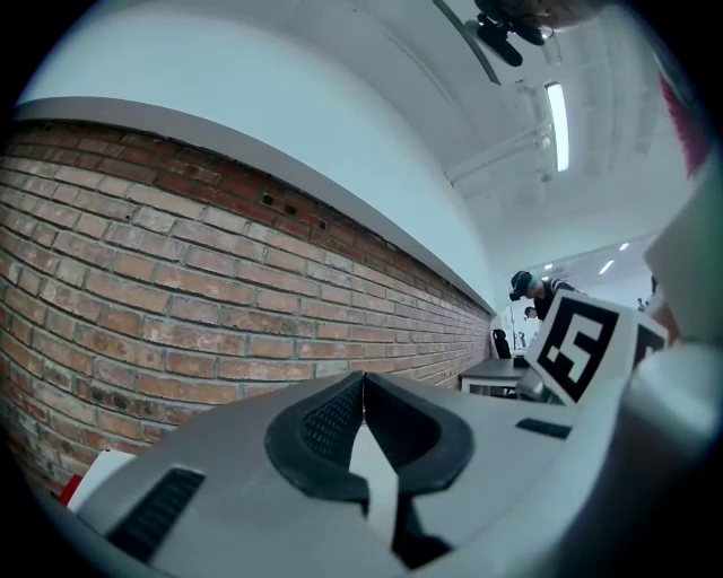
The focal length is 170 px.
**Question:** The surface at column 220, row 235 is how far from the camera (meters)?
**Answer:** Depth: 0.350 meters.

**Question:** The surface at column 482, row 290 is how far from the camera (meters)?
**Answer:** Depth: 1.652 meters.

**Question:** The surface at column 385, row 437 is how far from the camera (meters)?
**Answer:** Depth: 0.077 meters.

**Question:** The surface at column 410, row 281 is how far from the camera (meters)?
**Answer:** Depth: 0.890 meters.

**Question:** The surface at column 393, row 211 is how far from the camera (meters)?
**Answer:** Depth: 0.646 meters.

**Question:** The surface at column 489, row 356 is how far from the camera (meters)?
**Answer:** Depth: 2.182 meters.

